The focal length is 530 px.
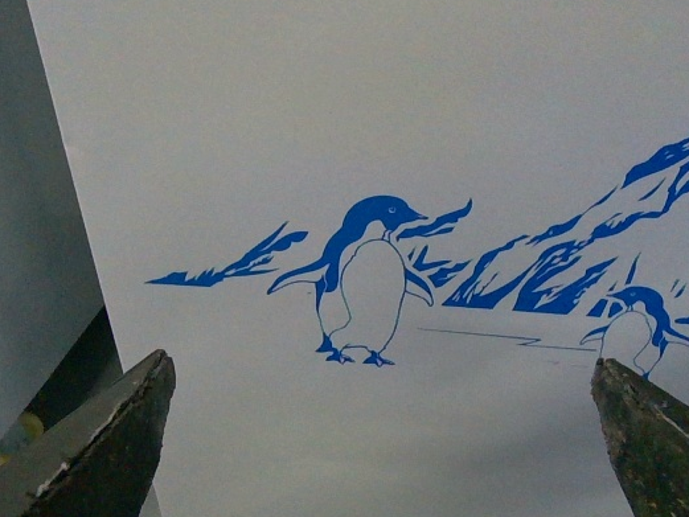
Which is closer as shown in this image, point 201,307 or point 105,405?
point 105,405

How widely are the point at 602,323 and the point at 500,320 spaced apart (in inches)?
2.41

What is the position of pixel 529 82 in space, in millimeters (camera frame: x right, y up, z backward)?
(92, 87, -263)

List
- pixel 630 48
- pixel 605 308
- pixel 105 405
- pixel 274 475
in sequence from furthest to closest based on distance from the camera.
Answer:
pixel 274 475
pixel 605 308
pixel 630 48
pixel 105 405

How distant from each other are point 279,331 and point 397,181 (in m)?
0.131

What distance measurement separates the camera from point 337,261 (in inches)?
12.59

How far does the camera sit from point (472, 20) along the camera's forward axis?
0.252 m

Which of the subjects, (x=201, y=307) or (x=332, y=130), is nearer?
(x=332, y=130)

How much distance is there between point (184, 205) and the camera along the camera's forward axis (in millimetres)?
318

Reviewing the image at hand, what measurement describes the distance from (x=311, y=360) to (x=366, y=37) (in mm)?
210

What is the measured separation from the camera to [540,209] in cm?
29.4

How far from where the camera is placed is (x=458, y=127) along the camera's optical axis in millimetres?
276

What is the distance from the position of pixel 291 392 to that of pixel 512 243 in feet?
0.614

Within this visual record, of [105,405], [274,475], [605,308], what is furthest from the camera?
[274,475]

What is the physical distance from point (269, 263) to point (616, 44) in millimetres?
218

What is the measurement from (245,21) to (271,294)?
0.524 ft

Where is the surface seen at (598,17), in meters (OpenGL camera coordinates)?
(0.118, 0.112, -0.247)

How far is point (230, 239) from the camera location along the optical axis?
1.066 ft

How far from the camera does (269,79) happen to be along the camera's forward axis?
27.4 cm

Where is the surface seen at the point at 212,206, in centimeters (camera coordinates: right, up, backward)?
(-7.9, 3.1, -31.6)

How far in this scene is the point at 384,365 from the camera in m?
0.360

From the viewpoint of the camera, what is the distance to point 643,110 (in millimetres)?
264
